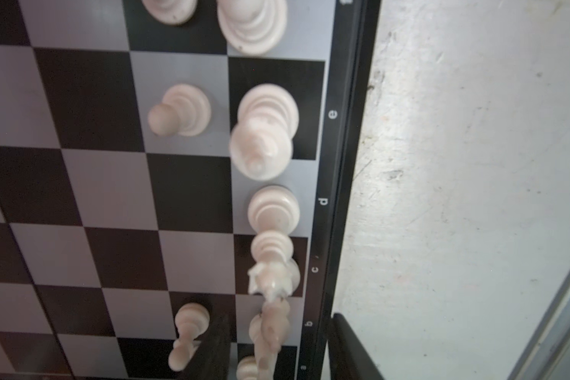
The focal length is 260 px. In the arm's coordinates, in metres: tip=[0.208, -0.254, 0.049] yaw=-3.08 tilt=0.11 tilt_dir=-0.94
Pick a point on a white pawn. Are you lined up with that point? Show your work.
White pawn: pixel (182, 116)
Spot straight below the gripper: (274, 336)
Offset right in the picture ≈ -0.028 m
Offset up in the picture ≈ 0.073 m
Picture right, in the arm's axes = (cos(yaw), sin(yaw)) = (cos(-3.08), sin(-3.08)) = (-0.998, -0.062)
Picture up, in the arm's axes = (-sin(yaw), cos(yaw)) = (0.062, -0.998)
Move = offset right * picture right + offset up * picture up = -0.028 * (-0.998, -0.062) + 0.073 * (0.062, -0.998) = (0.032, -0.071) m
New position = tip + move = (0.208, -0.254) + (0.032, -0.071) = (0.240, -0.325) m
Length of the move = sqrt(0.032^2 + (-0.071)^2) = 0.078 m
Lined up (within 0.02 m)? 0.078 >= 0.02, so no
